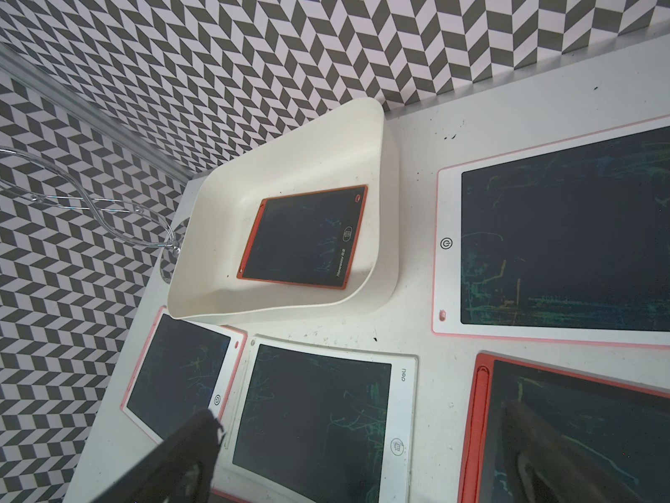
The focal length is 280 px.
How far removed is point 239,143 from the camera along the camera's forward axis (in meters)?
0.630

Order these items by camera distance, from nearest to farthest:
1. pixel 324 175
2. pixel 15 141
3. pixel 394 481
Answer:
1. pixel 394 481
2. pixel 324 175
3. pixel 15 141

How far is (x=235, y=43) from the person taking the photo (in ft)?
1.380

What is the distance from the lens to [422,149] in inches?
15.28

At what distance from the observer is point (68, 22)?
452 millimetres

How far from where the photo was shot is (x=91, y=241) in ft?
2.144

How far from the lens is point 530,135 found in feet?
1.052

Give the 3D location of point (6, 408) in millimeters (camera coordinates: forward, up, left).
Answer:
(537, -287, 649)

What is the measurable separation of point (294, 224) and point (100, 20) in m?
0.417

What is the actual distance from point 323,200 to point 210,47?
0.914 ft

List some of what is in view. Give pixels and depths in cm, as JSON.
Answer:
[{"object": "orange-framed writing tablet", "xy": [300, 237], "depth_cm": 43.4}, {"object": "cream-white storage box", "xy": [300, 143], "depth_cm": 43.5}]

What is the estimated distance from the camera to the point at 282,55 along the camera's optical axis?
42.0 centimetres

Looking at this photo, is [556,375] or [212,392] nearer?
[556,375]

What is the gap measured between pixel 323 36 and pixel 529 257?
1.172 ft

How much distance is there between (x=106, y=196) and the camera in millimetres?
682

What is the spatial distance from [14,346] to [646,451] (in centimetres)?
92.3

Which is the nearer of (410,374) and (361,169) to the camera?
(410,374)

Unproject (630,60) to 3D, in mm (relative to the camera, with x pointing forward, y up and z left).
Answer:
(301, 186, -307)
